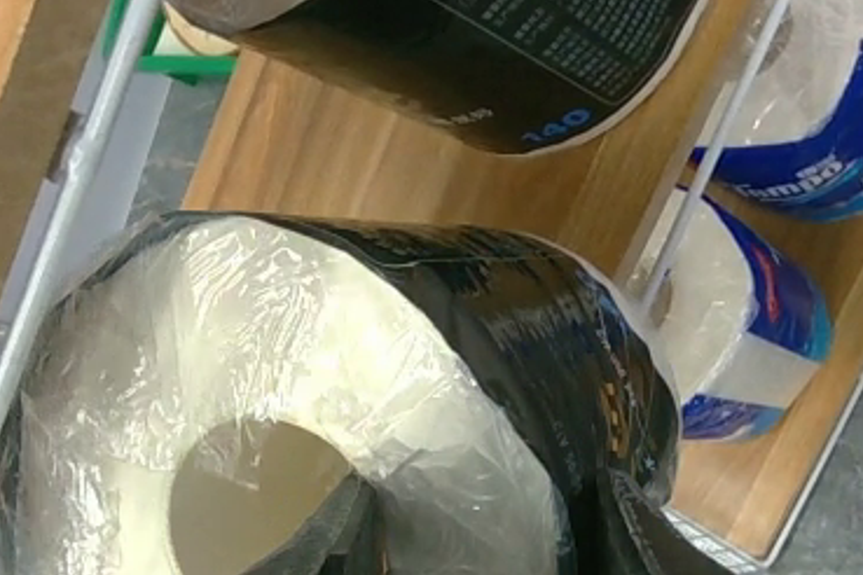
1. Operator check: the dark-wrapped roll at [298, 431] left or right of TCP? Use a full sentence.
Relative to my fingers, the dark-wrapped roll at [298, 431] is on my left.
